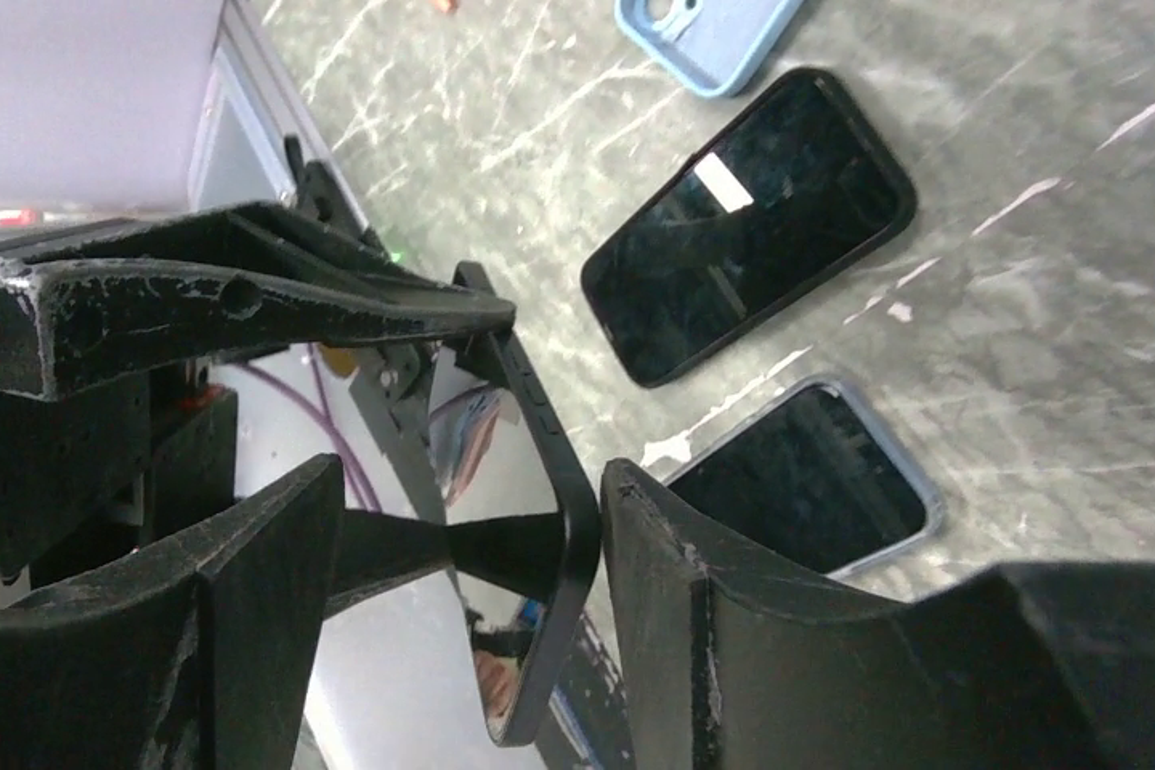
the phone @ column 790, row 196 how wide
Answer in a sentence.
To grasp the phone @ column 790, row 196, the gripper must open about 76mm.
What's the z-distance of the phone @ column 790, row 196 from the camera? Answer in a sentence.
In camera coordinates, the phone @ column 790, row 196 has a depth of 275mm.
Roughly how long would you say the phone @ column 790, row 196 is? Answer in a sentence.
Tip to tip, the phone @ column 790, row 196 measures about 149mm.
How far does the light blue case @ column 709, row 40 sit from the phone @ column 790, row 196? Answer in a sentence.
The phone @ column 790, row 196 and the light blue case @ column 709, row 40 are 79mm apart.
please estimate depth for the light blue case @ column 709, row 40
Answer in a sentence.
The camera sees the light blue case @ column 709, row 40 at a depth of 295mm.
